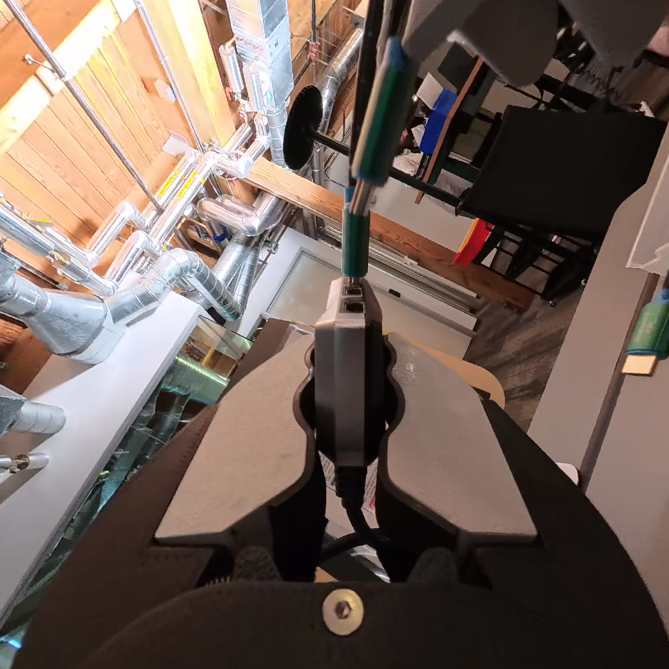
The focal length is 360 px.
[INFO] farther from viewpoint pixel (430, 340) vs pixel (45, 278): Pixel (430, 340).
[INFO] pixel (450, 290)–pixel (548, 286) distance: 2.47 meters.
[INFO] nearer the camera, pixel (75, 61) or pixel (450, 290): Pixel (75, 61).
[INFO] spatial distance pixel (2, 530) to pixel (56, 197): 2.30 meters.
[INFO] pixel (56, 197) distance from viewpoint: 2.69 meters.
[INFO] distance camera to pixel (548, 286): 2.48 meters.
